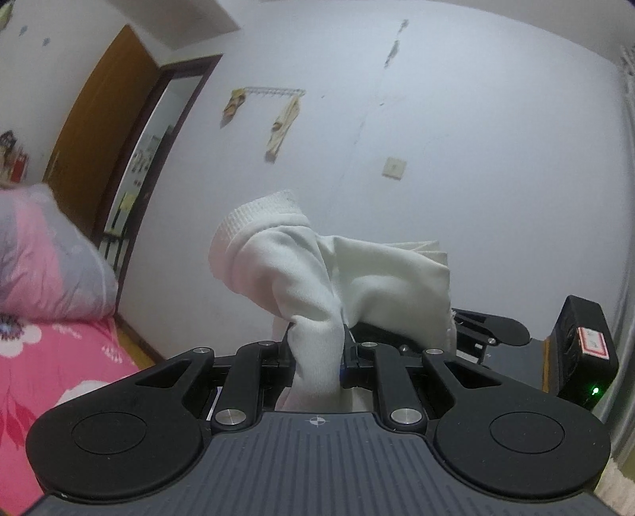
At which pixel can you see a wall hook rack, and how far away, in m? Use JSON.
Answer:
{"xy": [274, 93], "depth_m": 1.446}

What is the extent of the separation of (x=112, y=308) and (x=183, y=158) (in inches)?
45.75

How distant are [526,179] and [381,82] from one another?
81.0 centimetres

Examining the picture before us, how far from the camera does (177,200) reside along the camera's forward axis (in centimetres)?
157.2

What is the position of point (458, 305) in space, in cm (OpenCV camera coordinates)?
(53.2, 16.5, 103.7)

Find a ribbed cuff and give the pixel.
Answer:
(254, 218)

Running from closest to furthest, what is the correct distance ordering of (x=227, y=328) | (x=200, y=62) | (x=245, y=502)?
(x=245, y=502)
(x=227, y=328)
(x=200, y=62)

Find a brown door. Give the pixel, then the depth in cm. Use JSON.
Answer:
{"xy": [99, 131], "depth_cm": 161.0}

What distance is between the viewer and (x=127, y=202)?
2110 mm

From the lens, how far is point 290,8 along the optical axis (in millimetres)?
1551

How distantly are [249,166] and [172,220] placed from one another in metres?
0.569

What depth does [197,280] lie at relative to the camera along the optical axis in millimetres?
1442

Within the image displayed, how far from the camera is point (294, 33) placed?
1487 mm

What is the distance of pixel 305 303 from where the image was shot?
0.119m

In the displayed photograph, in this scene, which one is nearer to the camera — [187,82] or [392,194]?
[392,194]

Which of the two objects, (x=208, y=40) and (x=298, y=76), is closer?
(x=298, y=76)

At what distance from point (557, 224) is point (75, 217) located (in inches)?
114.96

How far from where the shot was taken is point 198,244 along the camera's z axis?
146.7cm

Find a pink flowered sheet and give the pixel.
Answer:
(48, 365)

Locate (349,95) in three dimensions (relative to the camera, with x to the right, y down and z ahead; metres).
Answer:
(0.149, -0.808, 1.291)

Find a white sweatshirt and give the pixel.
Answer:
[381,274]

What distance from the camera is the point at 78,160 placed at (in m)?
1.505
